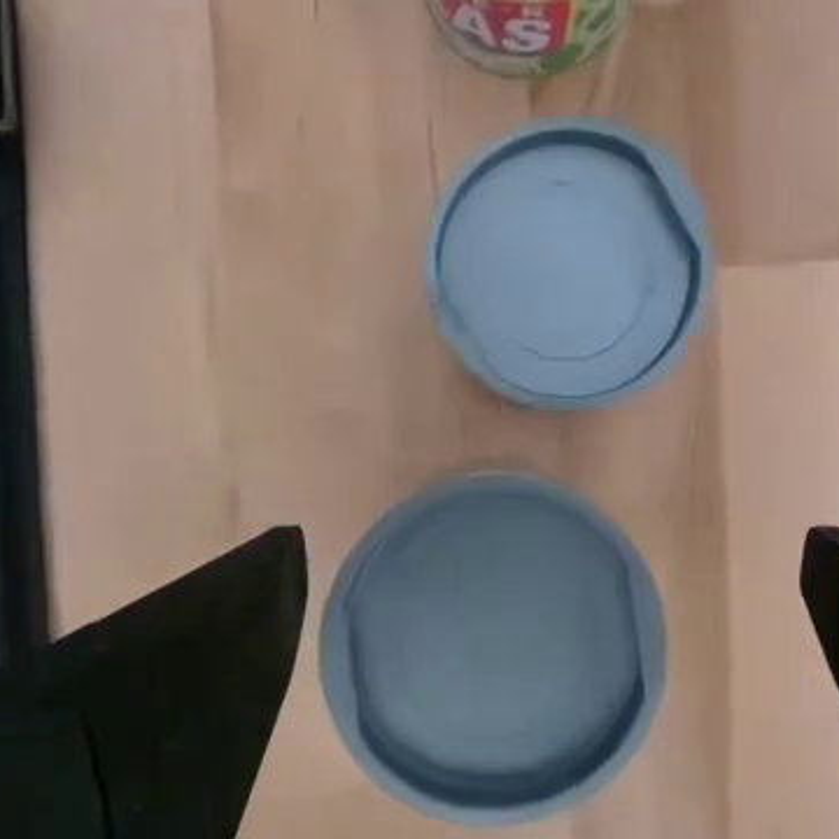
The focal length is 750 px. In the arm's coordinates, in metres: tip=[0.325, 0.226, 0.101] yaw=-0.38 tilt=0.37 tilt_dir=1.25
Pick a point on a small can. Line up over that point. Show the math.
Small can: at (525, 36)
Spot straight below the gripper: (537, 494)
Gap right in the picture ≈ -0.004 m
Gap up in the picture ≈ 0.122 m
Picture right, in the arm's axes = (cos(yaw), sin(yaw)) = (cos(-0.38), sin(-0.38)) = (0.929, -0.371)
Picture up, in the arm's axes = (-sin(yaw), cos(yaw)) = (0.371, 0.929)
Move = gap right · picture right + gap up · picture up = -0.004 · (0.929, -0.371) + 0.122 · (0.371, 0.929) = (0.042, 0.115) m
Goal = tip + move = (0.325, 0.226) + (0.042, 0.115) = (0.367, 0.341) m
Distance to move = √(0.042² + 0.115²) = 0.122 m
Already lined up (within 0.02 m)? 0.122 ≥ 0.02, so no
